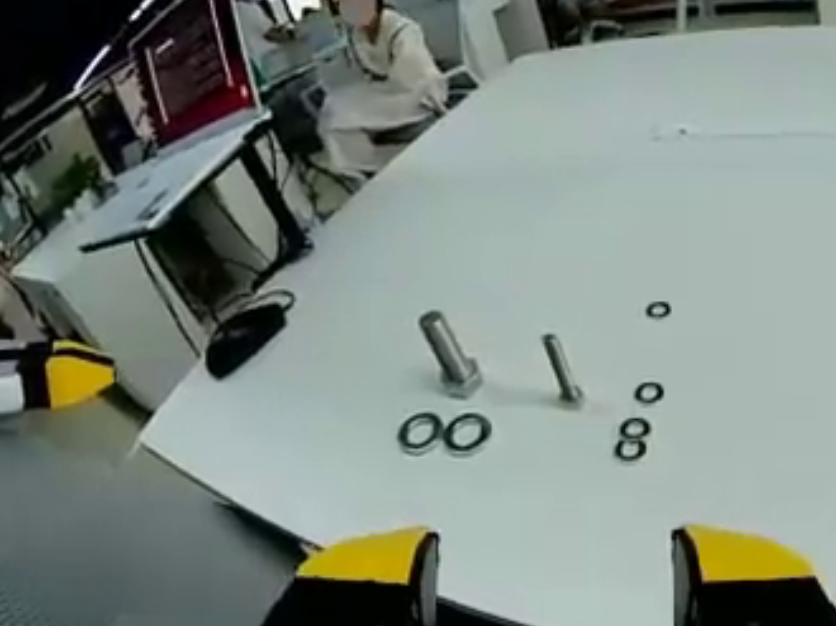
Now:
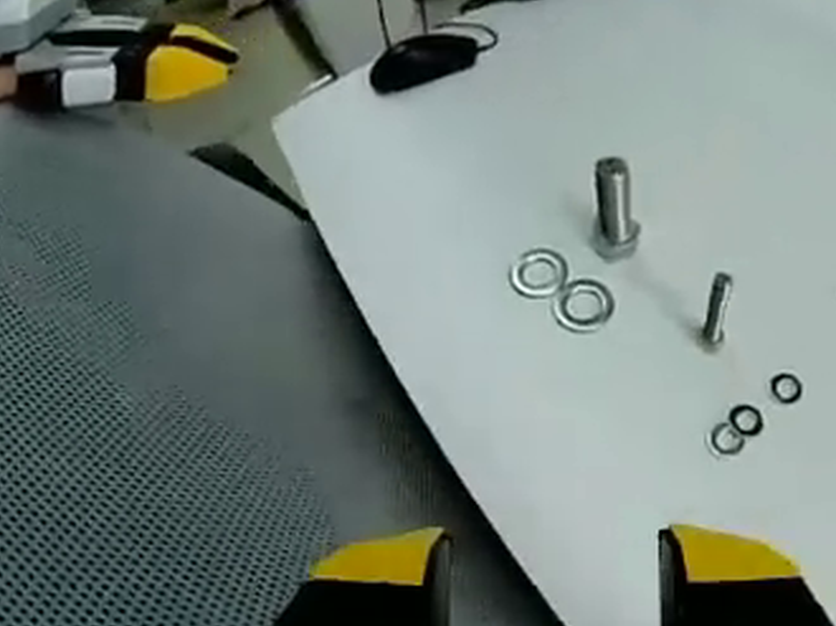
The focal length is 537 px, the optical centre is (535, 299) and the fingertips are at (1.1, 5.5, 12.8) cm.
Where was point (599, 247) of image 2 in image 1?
[453, 391]
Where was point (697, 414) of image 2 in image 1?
[595, 448]
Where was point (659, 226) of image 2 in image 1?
[490, 355]
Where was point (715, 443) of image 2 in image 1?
[622, 456]
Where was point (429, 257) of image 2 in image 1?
[327, 467]
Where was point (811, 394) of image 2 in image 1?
[670, 387]
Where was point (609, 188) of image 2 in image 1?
[437, 335]
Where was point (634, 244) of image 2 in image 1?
[478, 374]
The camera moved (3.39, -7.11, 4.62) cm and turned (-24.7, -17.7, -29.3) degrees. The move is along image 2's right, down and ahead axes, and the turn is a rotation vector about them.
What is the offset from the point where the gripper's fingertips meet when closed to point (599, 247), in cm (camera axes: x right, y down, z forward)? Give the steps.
In image 1: (453, 391)
Lens distortion: small
Without the rotation = (453, 391) rotated by (24.7, 17.7, 29.3) degrees = (641, 153)
Shift in y = 153 - 247 = -94 px
Pixels from centre = 153 - 299 = -146 px
Depth = (focal length × move down - pixels from centre × move ahead) / shift = (537 × (-7.11) - (-146) × 4.62) / (-94) = (-3818.07 - (-674.52)) / (-94) = -3143.55 / (-94) = 33.4 cm
Right of the camera = (x - centre x) × depth / focal length = (599 - 535) × 33.4 / 537 = 4.0 cm
Down from the camera = (y - centre y) × depth / focal length = (247 - 299) × 33.4 / 537 = -3.2 cm
Offset = (right, down, depth) - fingertips = (4.0, -3.2, 33.4) - (1.1, 5.5, 12.8) = (2.9, -8.7, 20.6) cm
Is that point where the fingertips would close? no
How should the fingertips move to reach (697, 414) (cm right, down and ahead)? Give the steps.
In image 1: (595, 448)
Lens distortion: small
Without the rotation = (595, 448) rotated by (24.7, 17.7, 29.3) degrees = (737, 277)
Shift in y = 277 - 414 = -137 px
Pixels from centre = 277 - 299 = -22 px
Depth = (focal length × move down - pixels from centre × move ahead) / shift = (537 × (-7.11) - (-22) × 4.62) / (-137) = (-3818.07 - (-101.64)) / (-137) = -3716.43 / (-137) = 27.1 cm
Right of the camera ≈ 8.7 cm
Down from the camera ≈ 6.1 cm
Offset = (right, down, depth) - fingertips = (8.7, 6.1, 27.1) - (1.1, 5.5, 12.8) = (7.6, 0.6, 14.3) cm
Is that point where the fingertips would close? no
